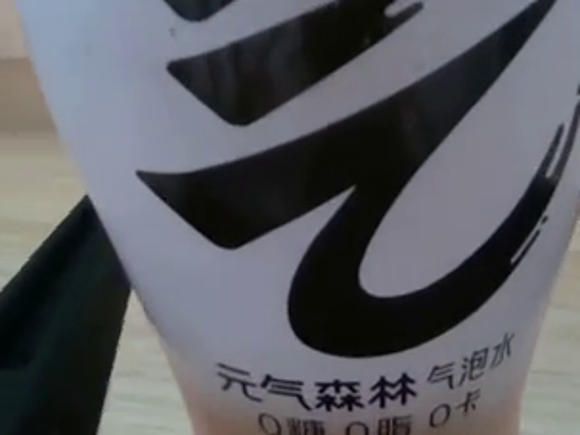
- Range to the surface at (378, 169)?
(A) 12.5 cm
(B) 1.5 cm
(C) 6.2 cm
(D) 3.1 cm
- C
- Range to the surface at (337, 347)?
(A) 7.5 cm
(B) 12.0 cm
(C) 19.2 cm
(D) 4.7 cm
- A
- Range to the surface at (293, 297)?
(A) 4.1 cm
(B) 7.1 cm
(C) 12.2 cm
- B
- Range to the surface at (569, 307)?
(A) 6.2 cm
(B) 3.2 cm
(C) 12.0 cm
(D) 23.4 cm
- D
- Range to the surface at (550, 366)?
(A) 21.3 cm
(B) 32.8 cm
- A
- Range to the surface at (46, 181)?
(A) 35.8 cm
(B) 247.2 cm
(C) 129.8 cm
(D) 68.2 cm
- A
